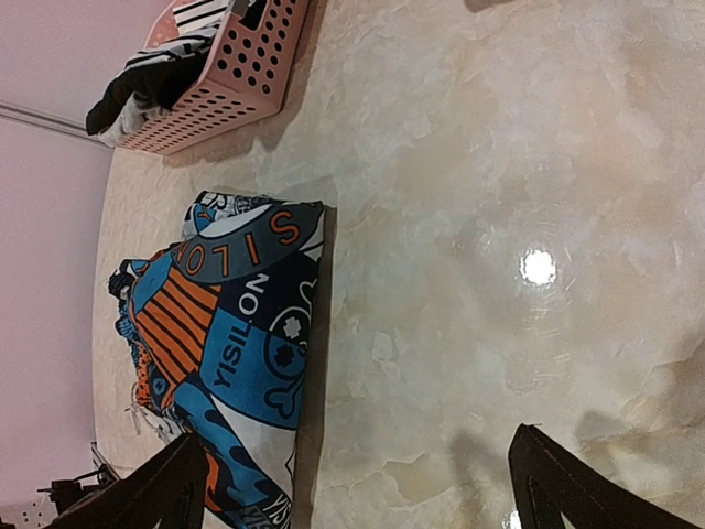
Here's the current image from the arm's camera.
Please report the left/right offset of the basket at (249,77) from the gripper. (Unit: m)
left 0.084 m
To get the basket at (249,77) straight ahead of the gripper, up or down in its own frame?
up
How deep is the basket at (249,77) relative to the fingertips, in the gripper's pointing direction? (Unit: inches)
9.7 in
